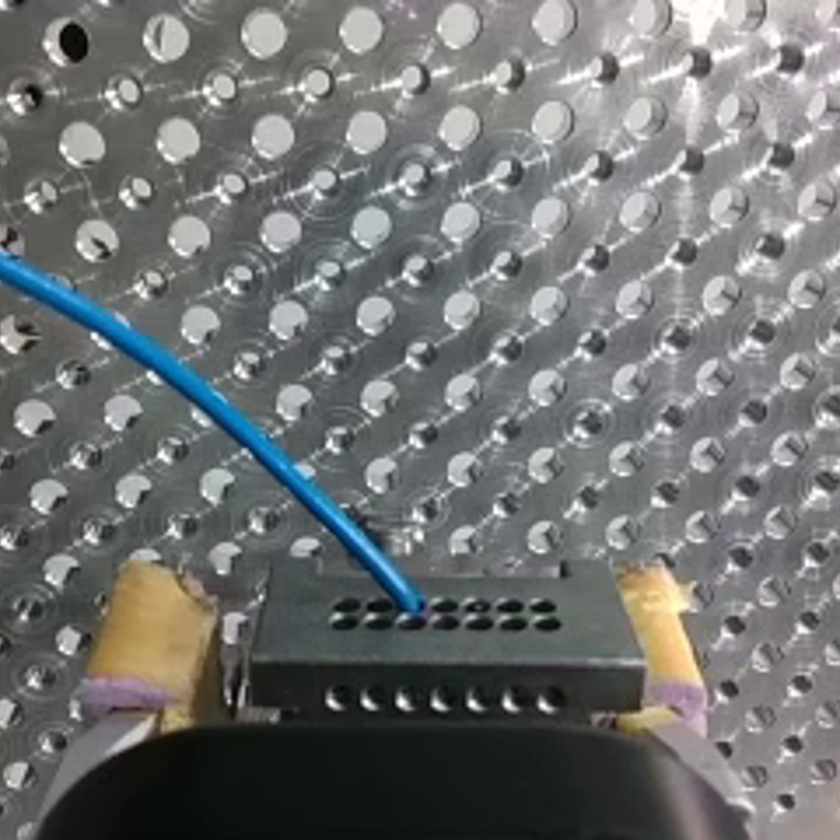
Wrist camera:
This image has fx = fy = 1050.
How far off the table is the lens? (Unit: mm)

233mm

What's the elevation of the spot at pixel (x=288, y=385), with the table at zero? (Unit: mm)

0mm

